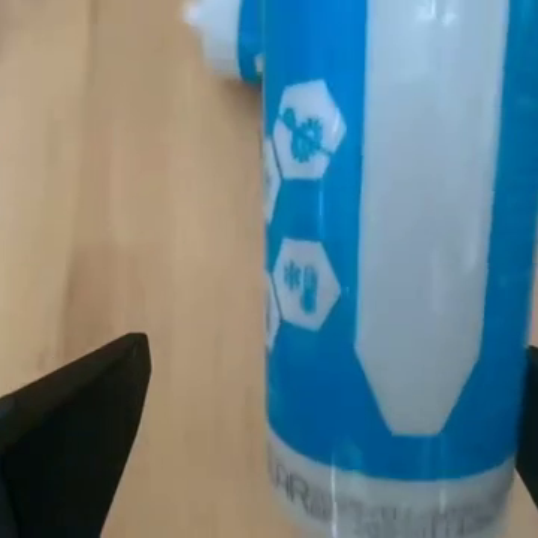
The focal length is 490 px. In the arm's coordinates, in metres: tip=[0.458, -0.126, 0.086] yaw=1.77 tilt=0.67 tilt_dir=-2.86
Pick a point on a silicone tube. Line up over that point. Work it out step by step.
Silicone tube: pixel (410, 81)
Where the gripper would land: (313, 390)
Gap right in the image ≈ 0.011 m
Gap up in the image ≈ 0.025 m
Image right, in the arm's axes = (cos(yaw), sin(yaw)) = (cos(1.77), sin(1.77)) = (-0.198, 0.980)
Image up, in the arm's axes = (-sin(yaw), cos(yaw)) = (-0.980, -0.198)
Move = gap right × image right + gap up × image up = 0.011 × (-0.198, 0.980) + 0.025 × (-0.980, -0.198) = (-0.027, 0.006) m
Target = tip + move = (0.458, -0.126) + (-0.027, 0.006) = (0.431, -0.120) m
Length of the move = √((-0.027)² + 0.006²) = 0.028 m
Lined up before the move (within 0.02 m)? 0.028 ≥ 0.02, so no
